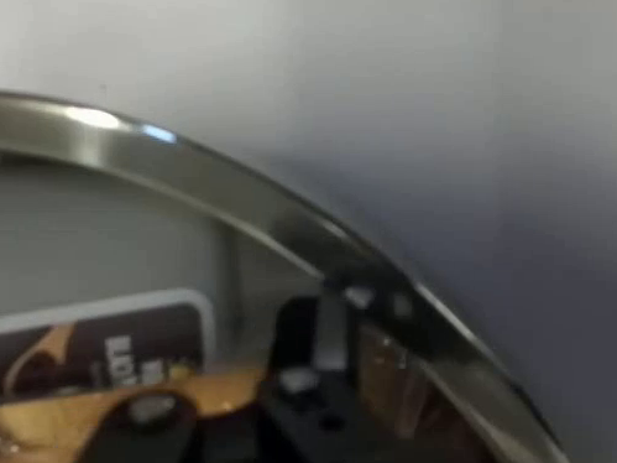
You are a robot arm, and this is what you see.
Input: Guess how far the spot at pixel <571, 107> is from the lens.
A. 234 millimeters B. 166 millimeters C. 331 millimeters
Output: B
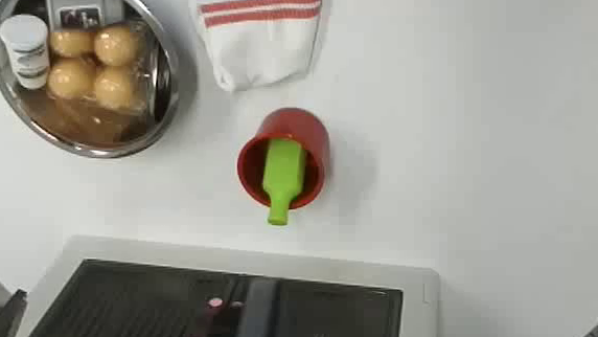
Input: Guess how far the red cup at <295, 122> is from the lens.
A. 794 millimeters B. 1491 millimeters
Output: A
